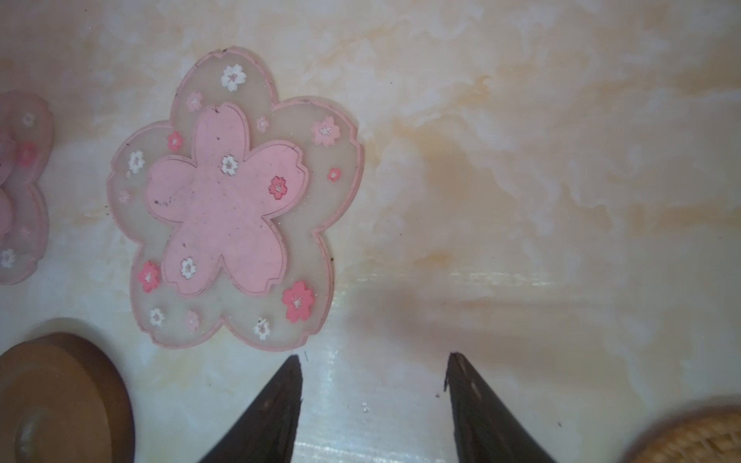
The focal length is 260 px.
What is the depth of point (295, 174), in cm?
13.5
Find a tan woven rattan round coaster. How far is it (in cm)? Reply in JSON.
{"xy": [675, 444], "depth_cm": 9.4}
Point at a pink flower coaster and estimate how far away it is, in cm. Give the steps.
Location: (232, 180)
Endpoints: (194, 344), (261, 65)
Apparent size = sqrt((261 - 194)^2 + (344 - 65)^2) = 287 px
Actual size ≈ 14.7 cm
Distance = focal length * actual size / apparent size = 260 * 14.7 / 287 = 13.3 cm
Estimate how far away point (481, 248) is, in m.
0.115
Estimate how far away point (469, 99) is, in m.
0.121
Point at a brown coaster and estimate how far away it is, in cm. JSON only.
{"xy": [65, 406], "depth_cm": 14.1}
